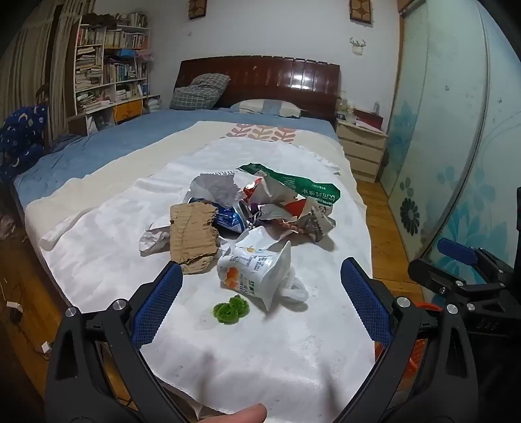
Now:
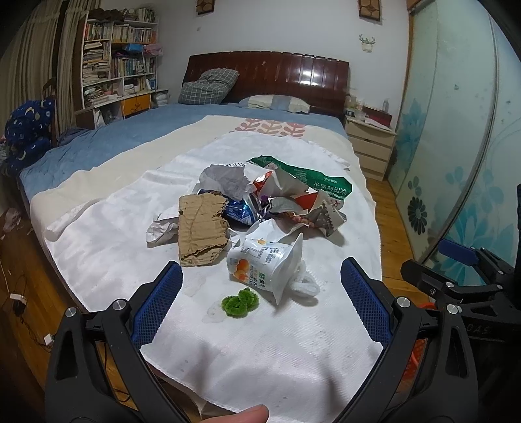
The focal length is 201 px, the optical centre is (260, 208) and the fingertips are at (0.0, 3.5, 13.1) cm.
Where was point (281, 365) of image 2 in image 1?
[272, 369]
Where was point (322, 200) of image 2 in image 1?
[310, 207]
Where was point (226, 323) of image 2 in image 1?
[217, 330]
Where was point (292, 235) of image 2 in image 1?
[281, 241]
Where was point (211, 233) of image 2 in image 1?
[201, 242]
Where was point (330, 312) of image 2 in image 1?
[319, 317]
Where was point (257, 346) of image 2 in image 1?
[248, 351]
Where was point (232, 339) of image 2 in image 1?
[223, 345]
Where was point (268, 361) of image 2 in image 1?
[259, 366]
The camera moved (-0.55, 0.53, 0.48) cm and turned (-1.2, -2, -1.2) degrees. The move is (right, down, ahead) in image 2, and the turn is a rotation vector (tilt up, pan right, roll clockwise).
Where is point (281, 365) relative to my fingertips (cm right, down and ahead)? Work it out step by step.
In image 1: (272, 369)
Lens distortion: too large to triangulate
Depth ~ 13.4 cm
Right of the camera ~ 1.8 cm
Down from the camera ~ 13.7 cm
Offset = (right, down, depth) - fingertips = (1.8, 13.7, 13.4) - (0.0, 3.5, 13.1) = (1.8, 10.2, 0.3) cm
Between the fingers? no
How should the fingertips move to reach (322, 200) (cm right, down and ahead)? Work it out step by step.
In image 1: (310, 207)
Lens distortion: small
With the camera's turn undone = (310, 207) rotated by (1.2, 2, 1.2) degrees = (318, 204)
Parallax in x = 318 - 322 = -4 px, too small to triangulate
Depth ~ 26.8 cm
Right of the camera ~ 8.6 cm
Down from the camera ~ -1.1 cm
Offset = (right, down, depth) - fingertips = (8.6, -1.1, 26.8) - (0.0, 3.5, 13.1) = (8.6, -4.6, 13.7) cm
Between the fingers? no
